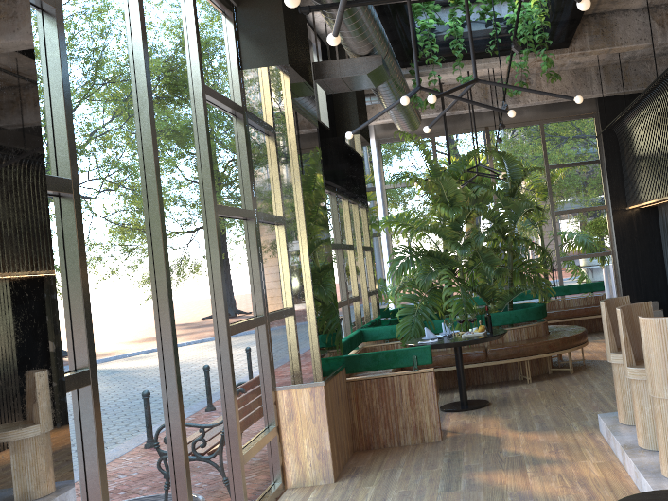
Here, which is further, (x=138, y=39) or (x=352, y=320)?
(x=352, y=320)

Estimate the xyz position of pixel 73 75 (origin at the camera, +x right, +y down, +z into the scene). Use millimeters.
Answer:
(-1183, -811, 4063)

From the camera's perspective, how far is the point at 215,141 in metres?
6.10

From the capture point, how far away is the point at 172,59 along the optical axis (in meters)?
5.41

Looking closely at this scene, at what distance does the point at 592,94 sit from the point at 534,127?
134cm

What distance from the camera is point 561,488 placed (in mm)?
5518

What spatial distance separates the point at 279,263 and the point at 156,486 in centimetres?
250

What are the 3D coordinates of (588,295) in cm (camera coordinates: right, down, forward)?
(437, 79, 1407)

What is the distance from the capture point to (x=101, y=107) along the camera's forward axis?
432 cm

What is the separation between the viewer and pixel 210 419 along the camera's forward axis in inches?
212

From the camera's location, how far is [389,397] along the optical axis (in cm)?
756

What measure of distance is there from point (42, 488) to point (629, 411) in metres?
4.87

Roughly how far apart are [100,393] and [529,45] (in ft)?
23.0

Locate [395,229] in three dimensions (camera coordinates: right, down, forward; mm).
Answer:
(849, -292, 11551)

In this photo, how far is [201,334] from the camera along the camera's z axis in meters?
5.38

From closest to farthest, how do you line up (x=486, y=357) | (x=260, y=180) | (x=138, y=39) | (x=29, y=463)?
(x=29, y=463) → (x=138, y=39) → (x=260, y=180) → (x=486, y=357)

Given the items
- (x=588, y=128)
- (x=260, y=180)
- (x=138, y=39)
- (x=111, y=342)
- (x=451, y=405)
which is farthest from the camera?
(x=588, y=128)

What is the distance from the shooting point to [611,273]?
1417 cm

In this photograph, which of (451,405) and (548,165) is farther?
(548,165)

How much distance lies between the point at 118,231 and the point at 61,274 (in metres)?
0.64

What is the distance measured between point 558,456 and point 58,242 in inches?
164

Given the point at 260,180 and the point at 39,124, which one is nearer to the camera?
the point at 39,124

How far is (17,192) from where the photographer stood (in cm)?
262
